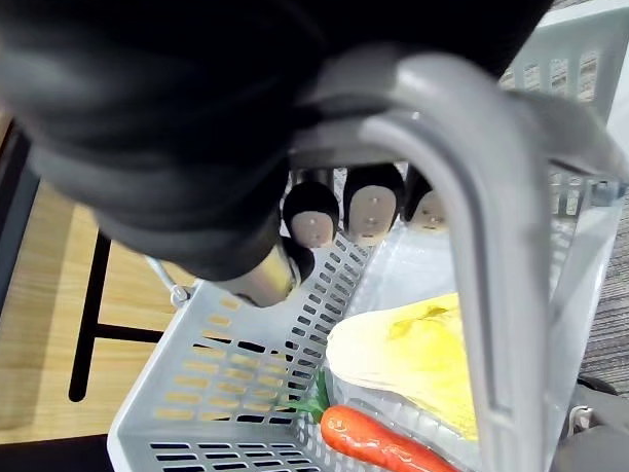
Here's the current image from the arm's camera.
- I need to know: is the point at (287, 329) nearer the camera than the point at (136, 456) is? Yes or no?
- No.
- I'd like the distance from the camera to the point at (196, 322).
- 0.260 m.
- How far back from the lens is the point at (415, 262)?
- 0.366 m.
- What is the distance between the camera and the point at (505, 446)?
- 0.068 m.
- distance from the point at (310, 89) to the point at (136, 456)?
- 0.281 m.
